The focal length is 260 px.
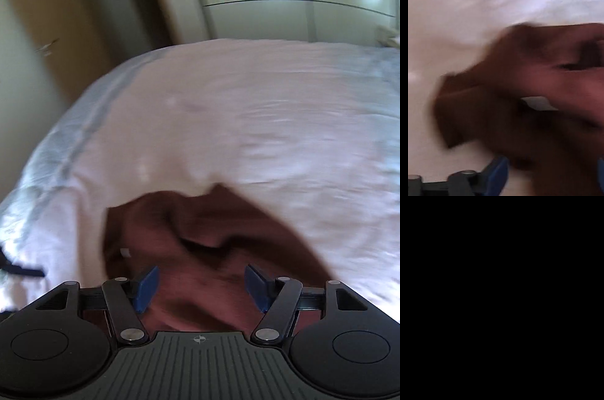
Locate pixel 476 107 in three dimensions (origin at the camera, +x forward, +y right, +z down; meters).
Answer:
(0.272, -0.031, 0.010)

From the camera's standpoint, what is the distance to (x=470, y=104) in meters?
0.28

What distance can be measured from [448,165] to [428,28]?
0.26 metres

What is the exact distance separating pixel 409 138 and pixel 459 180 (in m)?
0.26

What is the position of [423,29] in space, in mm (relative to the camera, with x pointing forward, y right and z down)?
(446, -155, -124)

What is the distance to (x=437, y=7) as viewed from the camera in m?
0.48

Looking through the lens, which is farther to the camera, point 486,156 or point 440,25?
point 440,25

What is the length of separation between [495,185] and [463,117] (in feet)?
0.59

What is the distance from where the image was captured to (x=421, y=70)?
38.8 cm

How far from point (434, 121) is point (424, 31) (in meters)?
0.19

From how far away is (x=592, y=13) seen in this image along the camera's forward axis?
1.446 ft

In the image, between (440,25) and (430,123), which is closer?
(430,123)

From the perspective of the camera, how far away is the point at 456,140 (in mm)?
313

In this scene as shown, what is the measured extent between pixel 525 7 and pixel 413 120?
288mm

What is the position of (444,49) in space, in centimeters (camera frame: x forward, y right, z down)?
(41.0, -10.3, -7.9)

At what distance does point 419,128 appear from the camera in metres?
0.33

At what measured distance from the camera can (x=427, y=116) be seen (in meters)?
0.34

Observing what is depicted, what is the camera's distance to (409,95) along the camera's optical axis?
36.3 centimetres

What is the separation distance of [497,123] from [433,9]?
328mm

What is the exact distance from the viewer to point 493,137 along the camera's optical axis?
265 millimetres
